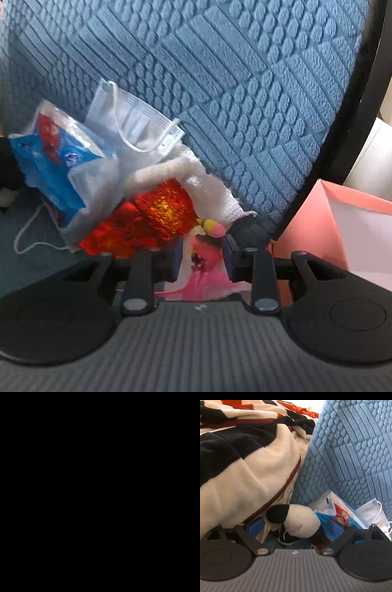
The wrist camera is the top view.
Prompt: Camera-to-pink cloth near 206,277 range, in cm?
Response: Approx. 16.9 cm

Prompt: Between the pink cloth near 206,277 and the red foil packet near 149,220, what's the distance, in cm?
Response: Approx. 6.5 cm

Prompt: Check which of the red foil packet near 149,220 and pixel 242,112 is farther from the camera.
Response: The red foil packet near 149,220

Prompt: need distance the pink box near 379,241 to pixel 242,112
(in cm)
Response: Approx. 19.9 cm

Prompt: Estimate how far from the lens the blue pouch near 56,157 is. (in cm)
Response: Approx. 16.6 cm

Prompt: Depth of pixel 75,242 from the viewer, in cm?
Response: Approx. 17.5 cm

